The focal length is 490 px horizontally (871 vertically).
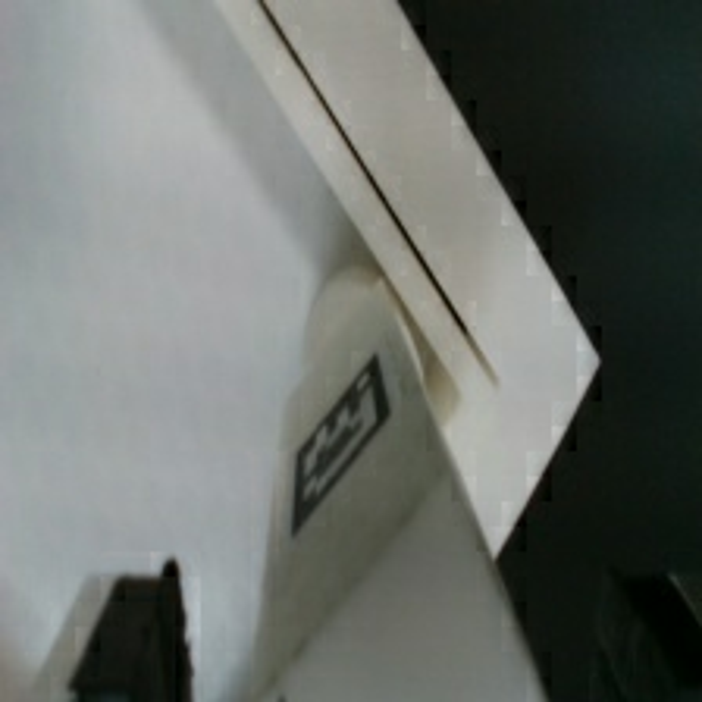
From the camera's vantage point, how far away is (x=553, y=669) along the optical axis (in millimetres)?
184

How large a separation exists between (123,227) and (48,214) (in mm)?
21

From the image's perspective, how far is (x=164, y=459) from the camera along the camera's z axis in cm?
15.6

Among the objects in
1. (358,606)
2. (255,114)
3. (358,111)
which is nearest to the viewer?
(358,606)

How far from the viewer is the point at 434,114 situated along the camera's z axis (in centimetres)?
11.9

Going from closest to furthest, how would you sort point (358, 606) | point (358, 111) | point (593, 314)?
point (358, 606) < point (358, 111) < point (593, 314)

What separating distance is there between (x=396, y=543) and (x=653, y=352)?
0.464 ft

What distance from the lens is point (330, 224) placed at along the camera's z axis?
149 millimetres

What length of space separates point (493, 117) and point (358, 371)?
0.242 feet

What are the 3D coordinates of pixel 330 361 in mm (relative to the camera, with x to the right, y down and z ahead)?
(-6, 2, 123)

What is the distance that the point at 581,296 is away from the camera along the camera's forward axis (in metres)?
0.16

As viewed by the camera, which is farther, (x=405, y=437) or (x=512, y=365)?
(x=512, y=365)

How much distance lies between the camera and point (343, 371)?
0.11 m

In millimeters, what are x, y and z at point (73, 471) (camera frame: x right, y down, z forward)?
(-88, 22, 154)

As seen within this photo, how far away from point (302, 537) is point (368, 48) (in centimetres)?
6.7

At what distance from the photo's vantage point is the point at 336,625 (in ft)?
0.21

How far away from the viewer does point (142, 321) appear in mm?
149

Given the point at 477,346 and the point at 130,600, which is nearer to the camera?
the point at 130,600

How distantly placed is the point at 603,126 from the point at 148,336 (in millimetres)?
143

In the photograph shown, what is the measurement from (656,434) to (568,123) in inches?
2.77

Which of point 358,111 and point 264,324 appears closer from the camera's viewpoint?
point 358,111

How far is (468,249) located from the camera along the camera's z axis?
0.13 m

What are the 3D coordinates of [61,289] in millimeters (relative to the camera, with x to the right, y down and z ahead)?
(-86, -9, 145)
